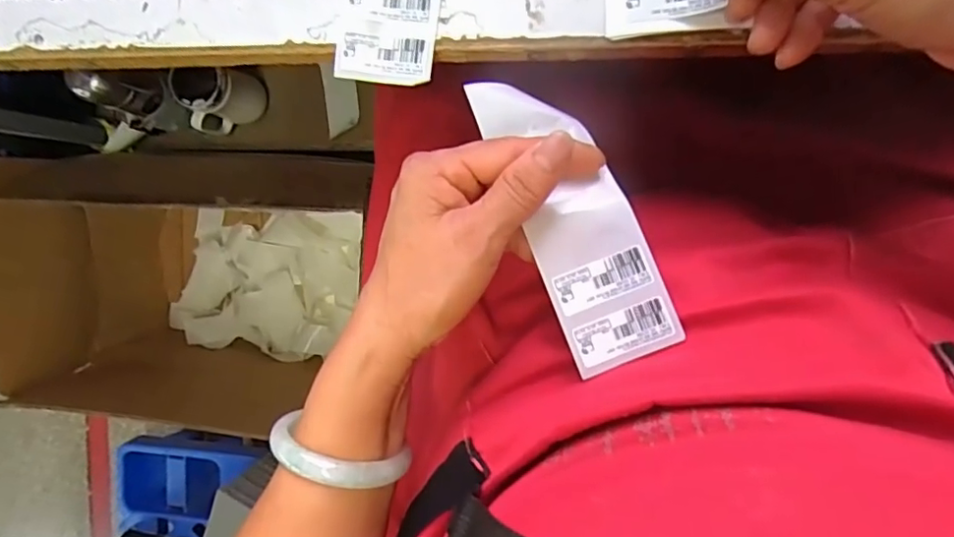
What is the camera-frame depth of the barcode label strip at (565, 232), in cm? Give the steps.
Opposite edges: (498, 82), (616, 366)
Physical size across the line of sight ≈ 14.7 cm
Apparent size = √((616 − 498)² + (366 − 82)²) = 308 px
Focal length ≈ 570 px
Depth = focal length × physical size / apparent size = 570 × 14.7 / 308 = 27.2 cm
